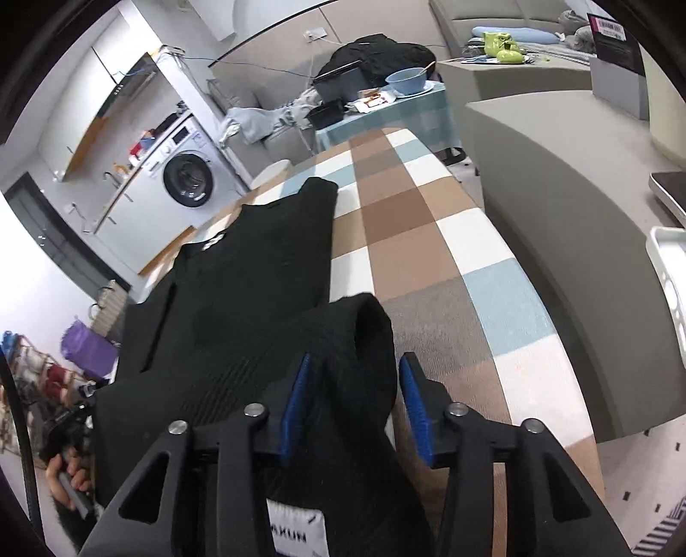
[request] What's the distance to the spot at (485,114) from the camera position, in cm?
[reply] 20.9
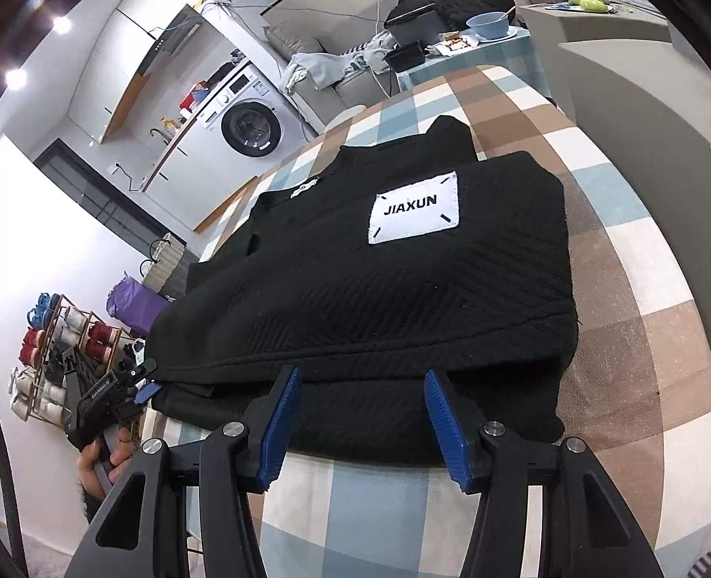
[request] What's the distance to the spot at (445,204) from the camera position, in cm?
[reply] 14.0
